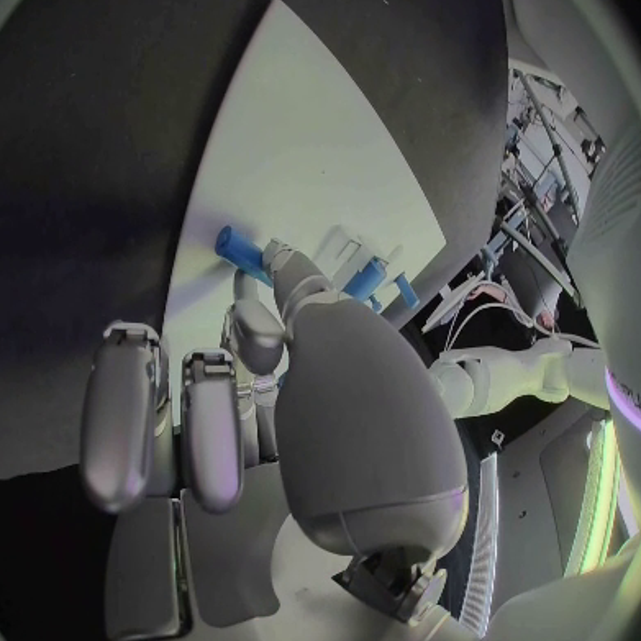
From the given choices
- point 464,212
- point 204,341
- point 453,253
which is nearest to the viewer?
point 204,341

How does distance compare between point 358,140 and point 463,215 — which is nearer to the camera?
point 358,140

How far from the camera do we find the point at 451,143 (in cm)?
16.8

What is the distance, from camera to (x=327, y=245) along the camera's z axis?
175mm

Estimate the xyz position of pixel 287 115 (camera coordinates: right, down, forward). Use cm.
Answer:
(-1.3, -7.6, 8.4)

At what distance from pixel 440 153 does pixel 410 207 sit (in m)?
0.053

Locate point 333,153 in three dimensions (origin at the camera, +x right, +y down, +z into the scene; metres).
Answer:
(0.009, -0.077, 0.113)

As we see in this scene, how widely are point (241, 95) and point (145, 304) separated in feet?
0.368

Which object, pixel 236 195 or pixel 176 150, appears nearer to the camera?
pixel 176 150

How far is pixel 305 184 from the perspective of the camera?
119 millimetres

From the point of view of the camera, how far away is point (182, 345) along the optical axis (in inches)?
6.17

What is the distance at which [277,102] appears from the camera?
0.253ft

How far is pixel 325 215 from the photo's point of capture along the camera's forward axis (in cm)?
14.8

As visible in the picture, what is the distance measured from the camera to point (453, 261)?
1.618ft

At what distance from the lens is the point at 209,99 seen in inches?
2.52

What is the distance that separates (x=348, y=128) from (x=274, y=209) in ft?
0.184

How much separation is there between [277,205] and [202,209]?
43 millimetres

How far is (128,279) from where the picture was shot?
0.093 metres

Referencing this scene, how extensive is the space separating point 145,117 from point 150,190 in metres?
0.028

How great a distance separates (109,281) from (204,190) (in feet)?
0.227

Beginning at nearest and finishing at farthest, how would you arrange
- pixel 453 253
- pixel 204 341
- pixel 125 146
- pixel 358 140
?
pixel 125 146 → pixel 358 140 → pixel 204 341 → pixel 453 253

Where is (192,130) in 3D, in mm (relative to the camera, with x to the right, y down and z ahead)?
(-51, -65, 69)
